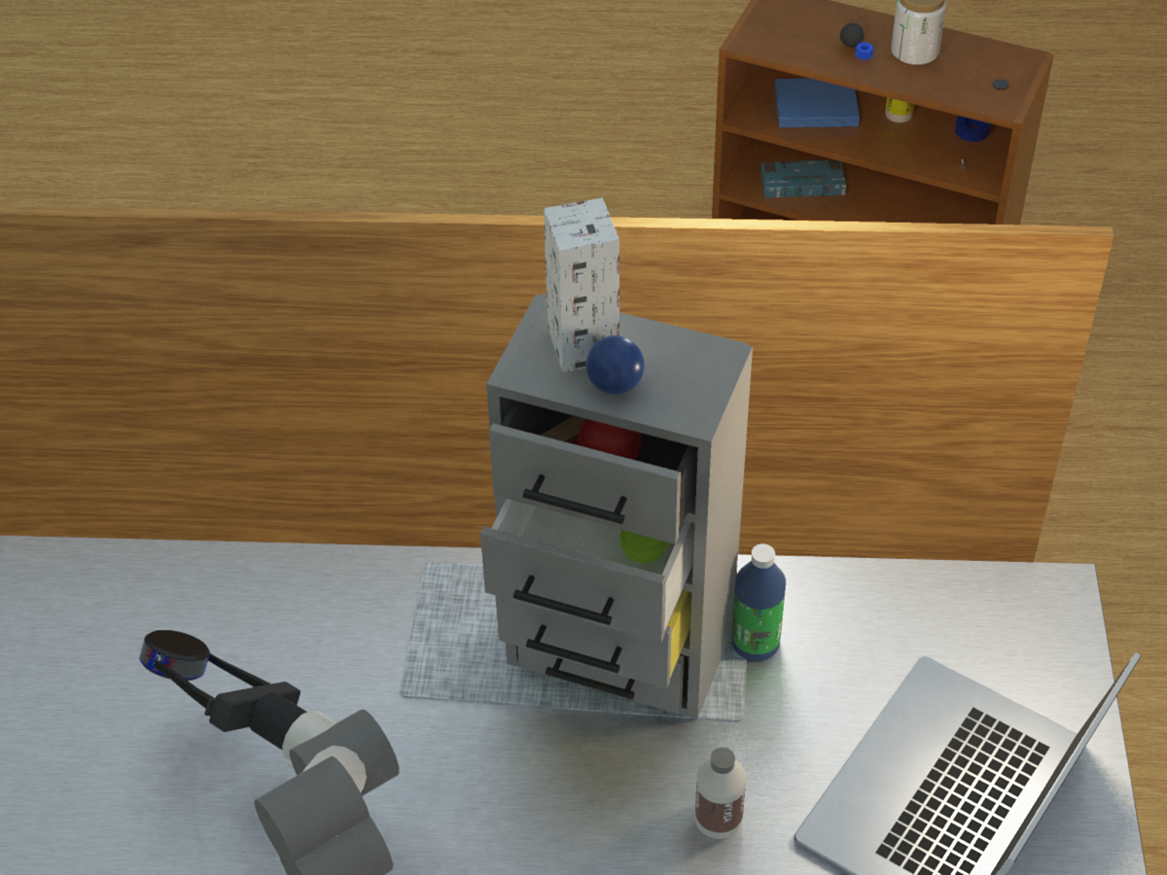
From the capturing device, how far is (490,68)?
453.7 centimetres

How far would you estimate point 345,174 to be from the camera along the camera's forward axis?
428.8 cm

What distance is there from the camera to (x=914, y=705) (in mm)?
2578

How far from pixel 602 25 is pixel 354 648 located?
7.786 feet

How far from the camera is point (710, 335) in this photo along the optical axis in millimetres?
2291

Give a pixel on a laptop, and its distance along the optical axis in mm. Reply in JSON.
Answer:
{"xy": [945, 780], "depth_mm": 2498}

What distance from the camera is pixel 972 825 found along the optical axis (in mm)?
2452

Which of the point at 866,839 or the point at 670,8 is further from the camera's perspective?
the point at 670,8

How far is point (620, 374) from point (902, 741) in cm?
69.4

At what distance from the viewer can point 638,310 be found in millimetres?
2876

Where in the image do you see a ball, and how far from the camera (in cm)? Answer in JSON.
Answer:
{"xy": [615, 365], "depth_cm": 218.1}

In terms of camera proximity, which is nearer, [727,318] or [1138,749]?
[727,318]

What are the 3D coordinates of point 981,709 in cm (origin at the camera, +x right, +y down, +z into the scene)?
(52.4, 35.7, 257.2)

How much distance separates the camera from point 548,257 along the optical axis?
219.7 centimetres

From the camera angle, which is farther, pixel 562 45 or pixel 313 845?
pixel 562 45

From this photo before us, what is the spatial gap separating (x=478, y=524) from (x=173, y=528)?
1.704 ft

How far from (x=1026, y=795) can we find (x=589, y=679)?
0.574 m

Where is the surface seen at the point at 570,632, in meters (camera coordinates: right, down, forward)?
(-0.016, 0.241, 2.417)

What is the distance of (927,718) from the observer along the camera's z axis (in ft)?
8.408
